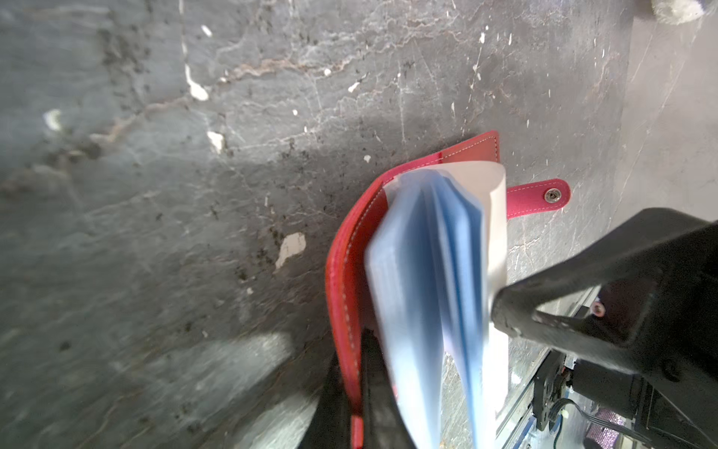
Prompt: what depth is point (x=182, y=49) at
[1] 31 millimetres [2] 7 millimetres [3] 65 millimetres [4] 15 millimetres
Response: 3

Prompt: how far away is point (x=282, y=201) from the camera in this shot
[1] 50 millimetres [2] 142 millimetres [3] 85 millimetres [4] 239 millimetres
Response: 3

Prompt: distance camera point (x=554, y=401)
[1] 1209 millimetres [2] 294 millimetres [3] 596 millimetres [4] 145 millimetres
Response: 2

Prompt: depth from camera for point (x=213, y=430)
[1] 160 millimetres [2] 113 millimetres [3] 79 millimetres
Response: 3

Prompt: Camera distance of point (x=654, y=267)?
[1] 91 millimetres [2] 65 millimetres [3] 46 millimetres [4] 33 millimetres
Response: 1

Prompt: From the camera's point of view, is point (x=61, y=154) more than 20 millimetres away?
[1] No [2] Yes
Response: 2

Prompt: Guess how far point (x=355, y=181) is from the lens.
[1] 197 millimetres [2] 378 millimetres [3] 102 millimetres [4] 727 millimetres
Response: 3

Prompt: Please estimate how far point (x=61, y=154) lies from point (x=654, y=267).
[1] 179 millimetres [2] 86 millimetres
Response: 1

